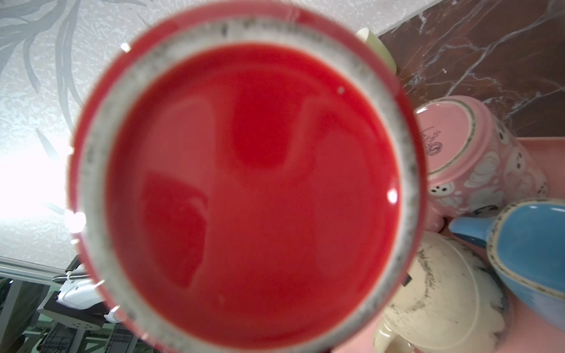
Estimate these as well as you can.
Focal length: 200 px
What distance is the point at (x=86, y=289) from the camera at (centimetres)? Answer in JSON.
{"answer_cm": 32.3}

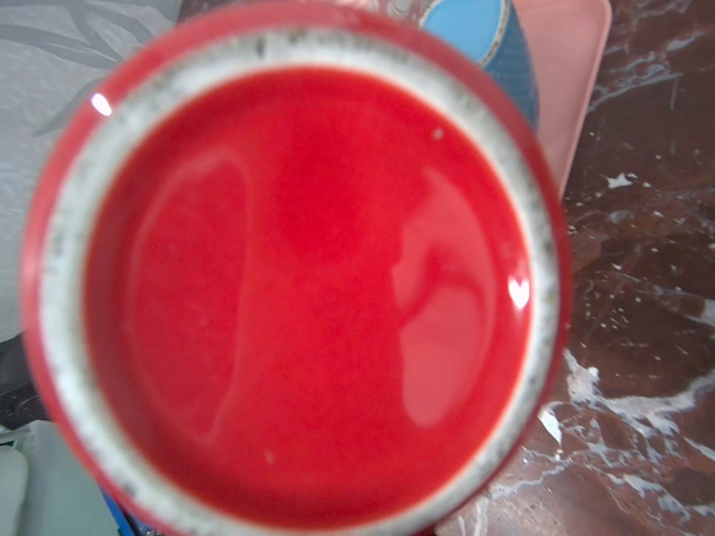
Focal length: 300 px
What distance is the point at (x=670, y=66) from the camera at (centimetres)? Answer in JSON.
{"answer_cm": 20.4}

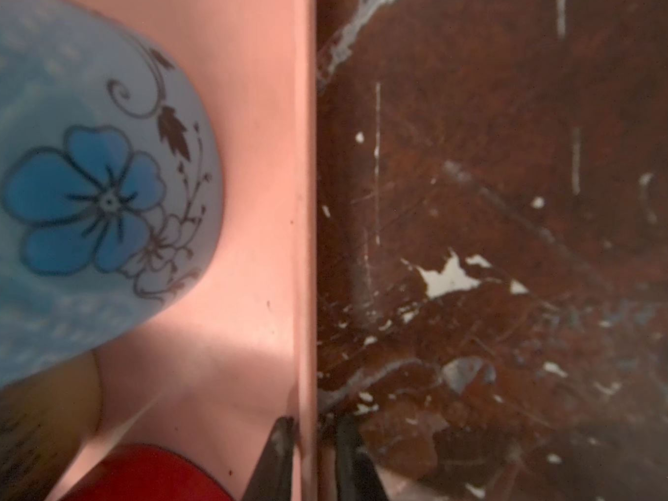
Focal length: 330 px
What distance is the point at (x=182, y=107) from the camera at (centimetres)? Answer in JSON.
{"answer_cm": 7.4}

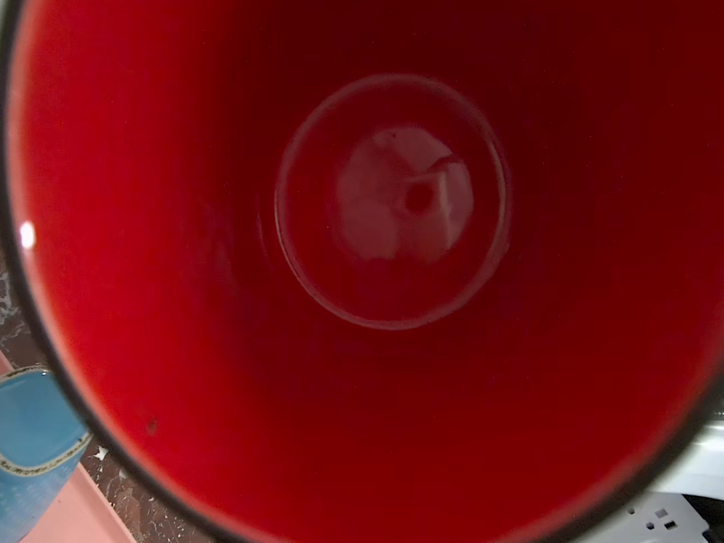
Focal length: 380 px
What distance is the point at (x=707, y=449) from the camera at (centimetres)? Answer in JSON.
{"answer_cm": 27.3}

